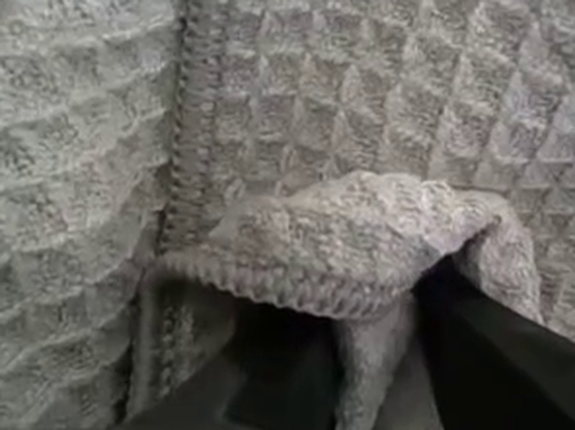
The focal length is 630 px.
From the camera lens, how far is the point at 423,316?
0.339ft

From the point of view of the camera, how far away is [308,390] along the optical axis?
73mm

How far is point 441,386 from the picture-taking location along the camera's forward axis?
101 mm

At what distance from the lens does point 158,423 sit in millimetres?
61

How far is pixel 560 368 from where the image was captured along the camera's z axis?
7.1 cm

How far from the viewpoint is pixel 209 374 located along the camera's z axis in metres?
0.070

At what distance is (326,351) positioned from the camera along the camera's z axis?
8.5 cm

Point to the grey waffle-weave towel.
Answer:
(535,92)
